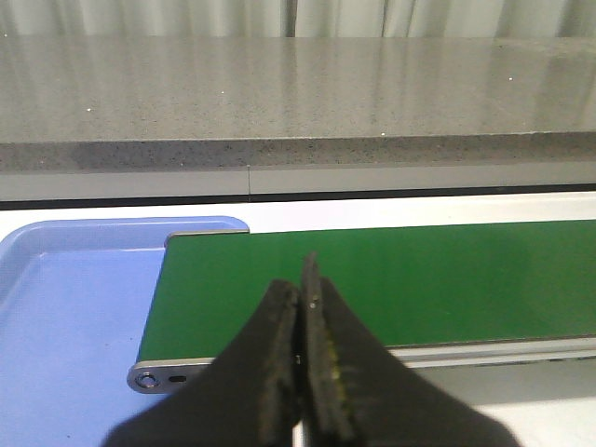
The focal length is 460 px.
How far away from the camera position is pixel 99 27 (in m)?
1.069

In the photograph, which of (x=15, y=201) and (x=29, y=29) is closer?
(x=15, y=201)

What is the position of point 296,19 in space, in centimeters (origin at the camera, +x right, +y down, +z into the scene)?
(-0.5, -43.0, 107.4)

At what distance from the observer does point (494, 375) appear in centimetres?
38.4

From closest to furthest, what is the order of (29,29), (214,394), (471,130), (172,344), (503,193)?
(214,394) → (172,344) → (471,130) → (503,193) → (29,29)

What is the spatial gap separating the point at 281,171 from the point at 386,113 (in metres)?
0.170

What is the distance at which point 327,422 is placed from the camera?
2.75 inches

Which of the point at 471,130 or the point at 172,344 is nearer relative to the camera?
the point at 172,344

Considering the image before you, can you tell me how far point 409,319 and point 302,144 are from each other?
0.294 m

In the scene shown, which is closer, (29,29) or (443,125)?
(443,125)

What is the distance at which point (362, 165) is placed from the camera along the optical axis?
1.963ft

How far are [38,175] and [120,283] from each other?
0.212 metres

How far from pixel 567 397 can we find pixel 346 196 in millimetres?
342

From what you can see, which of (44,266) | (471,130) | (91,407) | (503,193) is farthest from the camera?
(503,193)

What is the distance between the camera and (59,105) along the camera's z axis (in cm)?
66.5

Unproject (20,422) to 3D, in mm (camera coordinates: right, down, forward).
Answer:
(-207, 164, 342)

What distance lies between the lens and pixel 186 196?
613mm

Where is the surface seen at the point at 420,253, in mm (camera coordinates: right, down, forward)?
(111, 46, 416)

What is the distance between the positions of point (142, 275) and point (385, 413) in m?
0.460

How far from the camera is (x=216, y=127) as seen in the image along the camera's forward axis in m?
0.600

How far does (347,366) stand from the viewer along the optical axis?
2.96 inches

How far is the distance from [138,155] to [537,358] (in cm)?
47.6

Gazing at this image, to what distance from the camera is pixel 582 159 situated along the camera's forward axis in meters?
0.620
